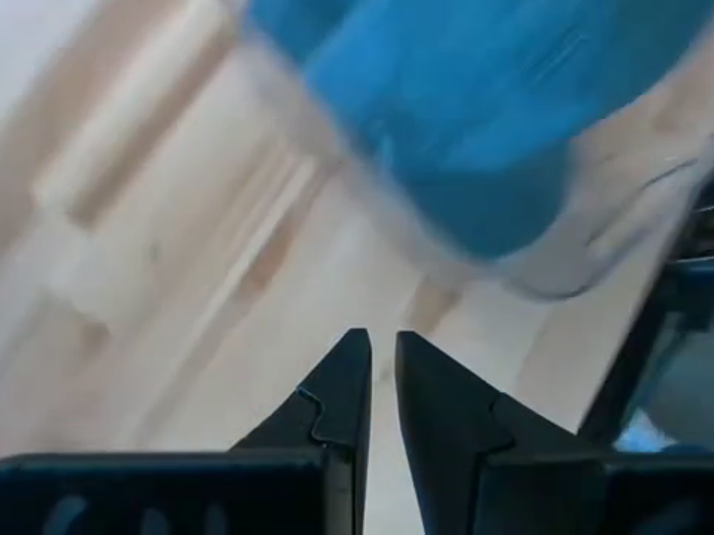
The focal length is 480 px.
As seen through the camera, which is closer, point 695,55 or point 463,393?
point 463,393

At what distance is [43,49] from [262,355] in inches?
9.47

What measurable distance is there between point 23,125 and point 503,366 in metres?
0.339

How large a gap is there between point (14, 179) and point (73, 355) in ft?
0.378

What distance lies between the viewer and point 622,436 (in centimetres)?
31.6

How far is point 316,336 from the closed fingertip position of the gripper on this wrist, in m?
0.193

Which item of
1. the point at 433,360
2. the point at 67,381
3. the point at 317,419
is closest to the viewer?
the point at 317,419

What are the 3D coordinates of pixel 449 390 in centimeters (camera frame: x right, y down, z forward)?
(1.5, 1.9, 7.6)

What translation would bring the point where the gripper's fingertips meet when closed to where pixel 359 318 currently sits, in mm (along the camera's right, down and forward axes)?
(-7, 12, 193)

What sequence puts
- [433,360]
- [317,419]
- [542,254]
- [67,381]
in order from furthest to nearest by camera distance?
[542,254]
[67,381]
[433,360]
[317,419]

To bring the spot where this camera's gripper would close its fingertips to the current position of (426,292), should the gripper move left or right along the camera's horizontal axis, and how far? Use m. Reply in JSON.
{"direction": "right", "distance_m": 0.036}

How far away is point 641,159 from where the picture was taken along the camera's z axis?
346 mm

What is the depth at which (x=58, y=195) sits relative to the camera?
291 millimetres

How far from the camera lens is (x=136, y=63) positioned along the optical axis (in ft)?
1.012

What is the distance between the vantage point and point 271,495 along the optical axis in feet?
0.113

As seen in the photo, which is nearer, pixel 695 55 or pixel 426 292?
pixel 426 292

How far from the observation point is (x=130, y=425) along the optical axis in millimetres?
276

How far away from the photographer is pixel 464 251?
317mm

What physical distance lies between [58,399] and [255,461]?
29.8 centimetres

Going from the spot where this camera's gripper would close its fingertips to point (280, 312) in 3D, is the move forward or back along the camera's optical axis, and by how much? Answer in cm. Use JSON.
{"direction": "forward", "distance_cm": 18.8}

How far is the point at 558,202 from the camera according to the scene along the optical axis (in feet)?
1.067

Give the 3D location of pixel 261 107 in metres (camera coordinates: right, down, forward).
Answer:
(-0.063, -0.105, 0.315)

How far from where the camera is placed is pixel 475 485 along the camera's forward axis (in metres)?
0.061

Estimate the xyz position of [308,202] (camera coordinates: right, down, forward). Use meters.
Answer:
(-0.031, -0.041, 0.310)

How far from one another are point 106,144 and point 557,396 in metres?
0.329

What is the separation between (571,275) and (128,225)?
11.38 inches
